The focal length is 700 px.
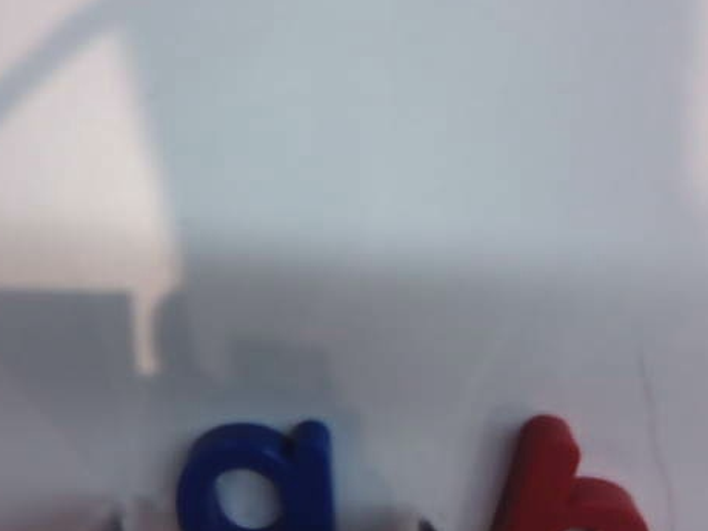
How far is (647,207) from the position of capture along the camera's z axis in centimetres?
9.1

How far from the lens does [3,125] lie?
3.45 inches

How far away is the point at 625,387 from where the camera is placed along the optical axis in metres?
0.099

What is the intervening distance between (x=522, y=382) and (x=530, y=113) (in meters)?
0.037

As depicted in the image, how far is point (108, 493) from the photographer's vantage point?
0.343 ft

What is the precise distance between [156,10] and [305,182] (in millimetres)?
27

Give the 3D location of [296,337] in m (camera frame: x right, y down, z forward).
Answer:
(-0.008, 0.010, 0.097)

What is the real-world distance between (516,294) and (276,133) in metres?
0.038

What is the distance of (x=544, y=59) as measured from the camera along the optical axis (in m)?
0.085

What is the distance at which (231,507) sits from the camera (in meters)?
0.104

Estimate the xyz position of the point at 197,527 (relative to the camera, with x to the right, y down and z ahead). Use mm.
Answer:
(-22, 38, 100)

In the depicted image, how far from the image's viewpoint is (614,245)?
9.3 centimetres

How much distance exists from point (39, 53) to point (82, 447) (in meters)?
0.056

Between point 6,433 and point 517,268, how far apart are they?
0.077 metres

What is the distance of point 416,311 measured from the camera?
9.6 centimetres

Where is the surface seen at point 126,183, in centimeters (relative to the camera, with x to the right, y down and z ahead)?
(-2.9, -1.1, 9.0)

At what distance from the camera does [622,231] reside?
92 millimetres

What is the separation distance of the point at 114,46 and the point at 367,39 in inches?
1.21
